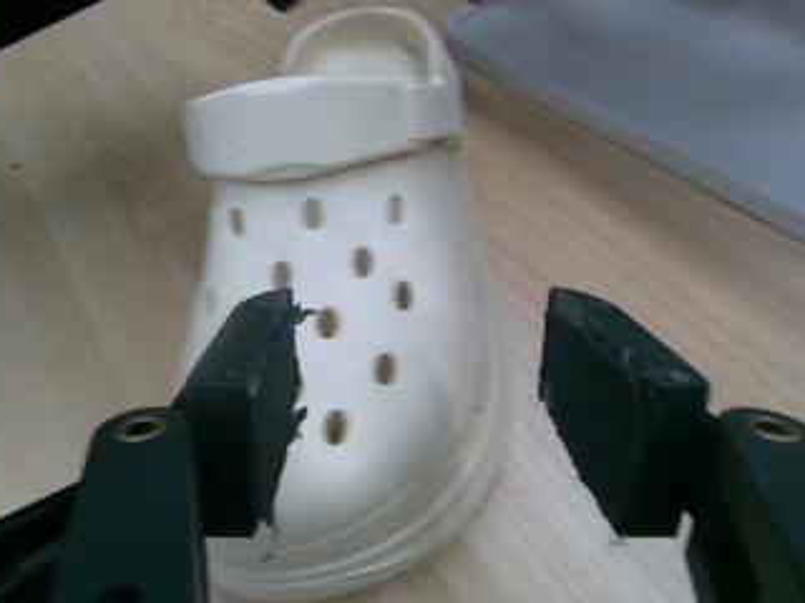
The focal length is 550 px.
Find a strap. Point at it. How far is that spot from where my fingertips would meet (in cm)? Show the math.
Where the fingertips would meet: at (419, 333), depth ≈ 11.2 cm
Strap: at (285, 129), depth ≈ 16.1 cm
Forward = object depth - fingertip depth = 16.1 - 11.2 = 4.9 cm
Right of the fingertips ≈ -3.5 cm
Down from the fingertips ≈ -5.7 cm
Total distance = √(forward² + right² + down²) = √(4.9² + (-3.5)² + (-5.7)²) = 8.3 cm
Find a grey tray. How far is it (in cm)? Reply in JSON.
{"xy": [753, 89], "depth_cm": 26.1}
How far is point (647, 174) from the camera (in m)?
0.255
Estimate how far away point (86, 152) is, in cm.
32.7
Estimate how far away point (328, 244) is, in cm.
16.4
